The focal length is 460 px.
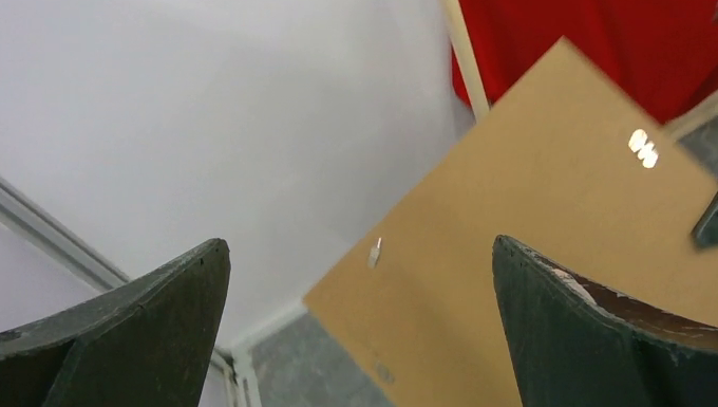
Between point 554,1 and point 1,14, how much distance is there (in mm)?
644

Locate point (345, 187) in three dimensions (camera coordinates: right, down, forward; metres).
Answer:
(-0.022, -0.026, 0.745)

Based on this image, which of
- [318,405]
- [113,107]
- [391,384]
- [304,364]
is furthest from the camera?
[304,364]

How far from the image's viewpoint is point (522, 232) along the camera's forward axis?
13.41 inches

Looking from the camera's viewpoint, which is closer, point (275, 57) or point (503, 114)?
point (503, 114)

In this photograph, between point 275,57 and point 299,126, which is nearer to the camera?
point 275,57

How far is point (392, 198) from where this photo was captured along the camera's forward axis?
78.9 cm

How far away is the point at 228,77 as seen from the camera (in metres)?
0.59

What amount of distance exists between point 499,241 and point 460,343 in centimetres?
24.3

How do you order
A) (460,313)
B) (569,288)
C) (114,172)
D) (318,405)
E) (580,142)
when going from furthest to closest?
1. (318,405)
2. (114,172)
3. (460,313)
4. (580,142)
5. (569,288)

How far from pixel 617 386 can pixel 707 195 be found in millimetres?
299

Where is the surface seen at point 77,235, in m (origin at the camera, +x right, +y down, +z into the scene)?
(-0.389, 0.043, 0.633)

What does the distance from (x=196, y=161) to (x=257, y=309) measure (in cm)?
31.3

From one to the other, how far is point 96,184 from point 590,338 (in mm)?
652

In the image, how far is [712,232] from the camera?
297 mm

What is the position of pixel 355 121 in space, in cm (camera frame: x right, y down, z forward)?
(-0.6, -12.4, 68.5)

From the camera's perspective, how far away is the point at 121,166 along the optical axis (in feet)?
1.98

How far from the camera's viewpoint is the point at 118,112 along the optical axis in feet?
1.85

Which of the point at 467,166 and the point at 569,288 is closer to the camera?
the point at 569,288

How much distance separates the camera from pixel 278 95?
624 millimetres

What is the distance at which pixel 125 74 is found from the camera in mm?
543

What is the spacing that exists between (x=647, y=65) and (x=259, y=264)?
25.73 inches

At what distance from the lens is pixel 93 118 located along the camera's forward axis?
21.98 inches
